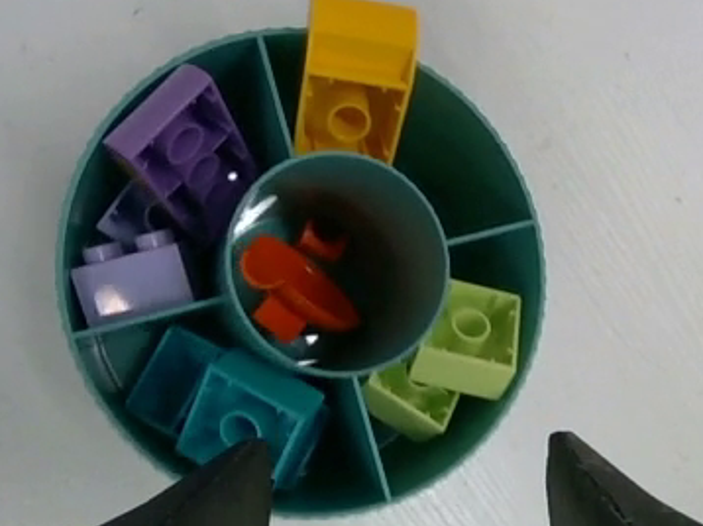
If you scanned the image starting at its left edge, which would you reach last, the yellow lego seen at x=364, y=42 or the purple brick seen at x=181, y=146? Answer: the yellow lego
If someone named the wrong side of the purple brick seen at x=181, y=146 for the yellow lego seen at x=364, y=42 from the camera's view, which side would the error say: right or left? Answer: left
